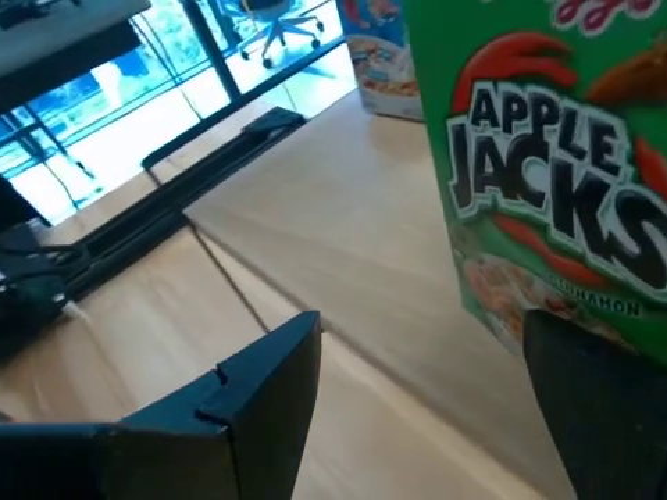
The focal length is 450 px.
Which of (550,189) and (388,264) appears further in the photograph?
(388,264)

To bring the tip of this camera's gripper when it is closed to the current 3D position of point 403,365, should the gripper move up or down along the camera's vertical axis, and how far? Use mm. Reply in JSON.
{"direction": "down", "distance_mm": 19}

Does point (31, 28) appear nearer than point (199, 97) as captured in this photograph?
Yes

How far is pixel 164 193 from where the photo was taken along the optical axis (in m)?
0.554

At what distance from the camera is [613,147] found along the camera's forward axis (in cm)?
6.0

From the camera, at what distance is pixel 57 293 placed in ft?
1.503

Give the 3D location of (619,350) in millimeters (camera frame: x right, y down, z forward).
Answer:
(50, 18, 74)

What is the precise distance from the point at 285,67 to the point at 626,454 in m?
3.395

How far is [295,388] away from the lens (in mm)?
86

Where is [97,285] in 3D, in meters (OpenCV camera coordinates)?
(-0.239, 0.036, 0.489)

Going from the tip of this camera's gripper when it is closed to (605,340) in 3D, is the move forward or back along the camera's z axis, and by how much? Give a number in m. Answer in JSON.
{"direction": "back", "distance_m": 0.029}

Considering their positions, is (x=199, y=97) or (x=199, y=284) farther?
(x=199, y=97)

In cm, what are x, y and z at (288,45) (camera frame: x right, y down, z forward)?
(-32.8, -153.4, 342.2)

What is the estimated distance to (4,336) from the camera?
1.458 ft

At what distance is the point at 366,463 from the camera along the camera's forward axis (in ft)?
0.892

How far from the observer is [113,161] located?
2.888 meters

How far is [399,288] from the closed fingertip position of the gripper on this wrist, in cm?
6.0

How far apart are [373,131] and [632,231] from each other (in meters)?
0.199

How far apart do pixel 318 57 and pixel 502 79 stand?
3312mm

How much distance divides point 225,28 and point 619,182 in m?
3.641

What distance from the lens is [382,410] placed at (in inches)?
11.49

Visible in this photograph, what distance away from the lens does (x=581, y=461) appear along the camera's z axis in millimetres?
75

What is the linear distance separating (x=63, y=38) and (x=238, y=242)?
732 mm

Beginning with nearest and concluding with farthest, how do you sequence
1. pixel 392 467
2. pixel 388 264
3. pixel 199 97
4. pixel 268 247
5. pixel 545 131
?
pixel 545 131 → pixel 388 264 → pixel 268 247 → pixel 392 467 → pixel 199 97

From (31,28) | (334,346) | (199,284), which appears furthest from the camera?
(31,28)

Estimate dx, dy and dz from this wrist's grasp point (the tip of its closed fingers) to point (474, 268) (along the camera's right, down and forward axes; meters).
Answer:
(0.017, -0.014, 0.017)
